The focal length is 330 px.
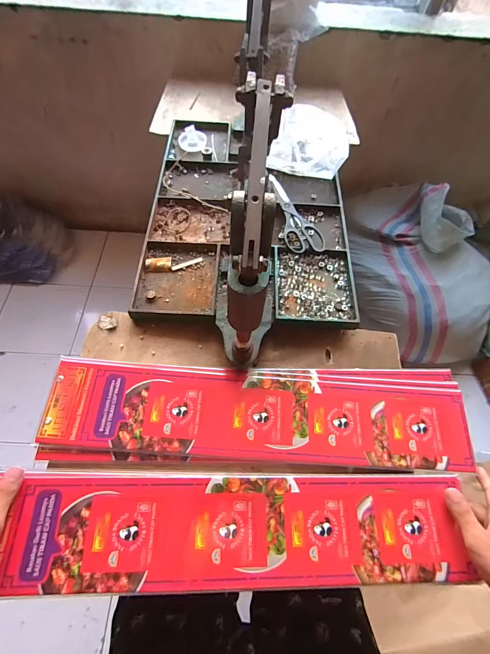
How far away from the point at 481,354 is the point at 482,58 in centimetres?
98.3

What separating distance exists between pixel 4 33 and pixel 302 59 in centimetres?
87.8

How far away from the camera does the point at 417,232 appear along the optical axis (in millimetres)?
1144

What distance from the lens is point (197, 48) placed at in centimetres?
96.4

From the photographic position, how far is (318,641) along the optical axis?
41.3 centimetres

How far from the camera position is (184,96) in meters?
0.91

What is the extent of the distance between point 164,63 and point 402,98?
768 mm

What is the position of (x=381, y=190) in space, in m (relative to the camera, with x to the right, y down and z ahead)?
(0.539, -0.538, 1.291)

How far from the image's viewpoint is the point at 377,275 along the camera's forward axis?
1.18m

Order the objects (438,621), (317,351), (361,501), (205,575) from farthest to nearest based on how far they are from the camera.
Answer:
(438,621) → (317,351) → (361,501) → (205,575)

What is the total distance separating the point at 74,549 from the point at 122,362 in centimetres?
22.3

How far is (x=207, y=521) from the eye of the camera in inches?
14.83

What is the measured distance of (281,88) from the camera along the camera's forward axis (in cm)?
31.7

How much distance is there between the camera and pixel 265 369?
0.49 m

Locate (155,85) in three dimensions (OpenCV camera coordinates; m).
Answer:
(-0.286, -0.770, 1.043)

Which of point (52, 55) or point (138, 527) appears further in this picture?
point (52, 55)

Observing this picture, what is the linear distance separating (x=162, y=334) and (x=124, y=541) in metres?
0.27

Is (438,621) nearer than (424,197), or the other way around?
(438,621)

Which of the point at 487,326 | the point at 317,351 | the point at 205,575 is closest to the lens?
the point at 205,575

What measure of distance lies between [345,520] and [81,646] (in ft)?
3.18

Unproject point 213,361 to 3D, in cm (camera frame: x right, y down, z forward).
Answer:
(-4.7, 5.2, 49.6)

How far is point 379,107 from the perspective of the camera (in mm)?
1079

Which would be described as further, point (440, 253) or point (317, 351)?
point (440, 253)
